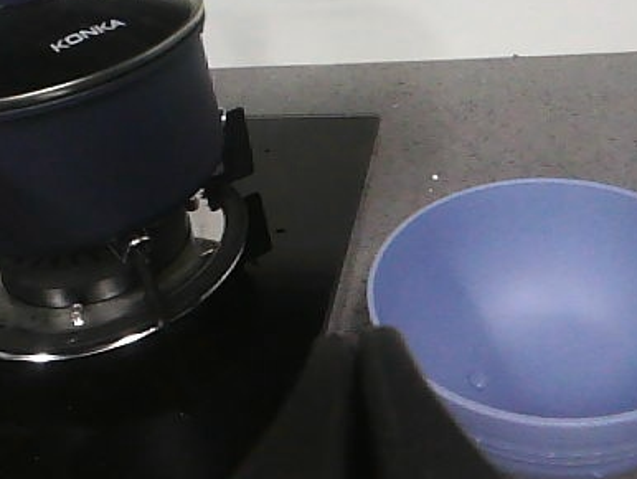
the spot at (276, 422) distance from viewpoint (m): 0.090
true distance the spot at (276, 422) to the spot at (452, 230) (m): 0.310
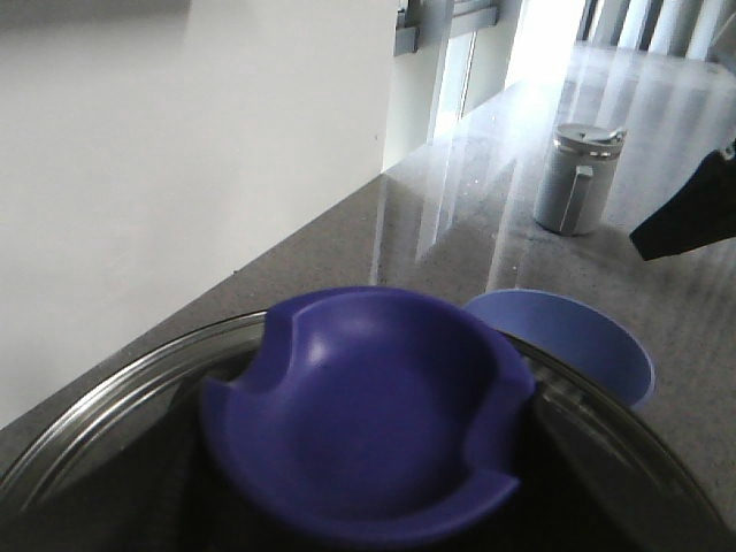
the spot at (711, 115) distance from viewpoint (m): 1.352
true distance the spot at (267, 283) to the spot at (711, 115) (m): 1.252
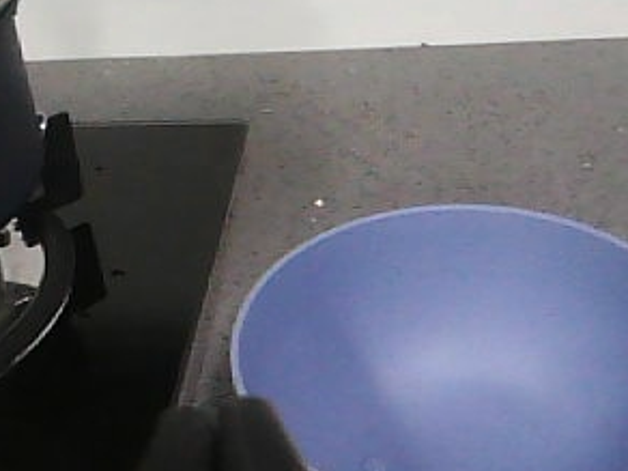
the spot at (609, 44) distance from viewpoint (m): 0.663
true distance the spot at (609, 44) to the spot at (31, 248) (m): 0.377
